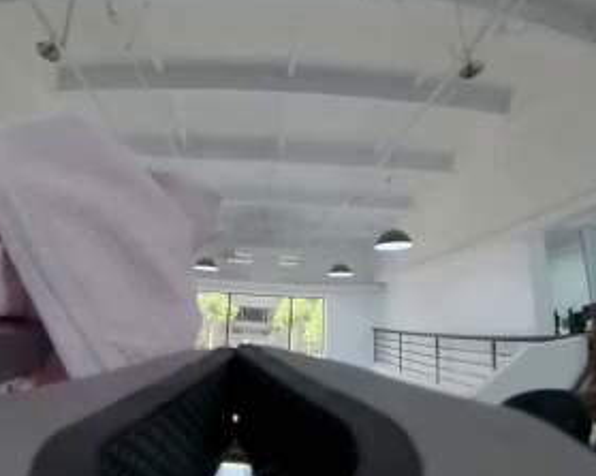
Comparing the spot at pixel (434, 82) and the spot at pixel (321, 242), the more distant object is the spot at pixel (321, 242).
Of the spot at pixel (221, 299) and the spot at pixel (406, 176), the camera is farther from the spot at pixel (221, 299).
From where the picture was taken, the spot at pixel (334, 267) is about 6.8 metres away.
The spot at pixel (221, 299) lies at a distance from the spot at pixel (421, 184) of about 4.5 metres.
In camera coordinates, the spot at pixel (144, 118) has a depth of 3.6 metres.
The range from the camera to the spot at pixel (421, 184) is 5.3 metres.
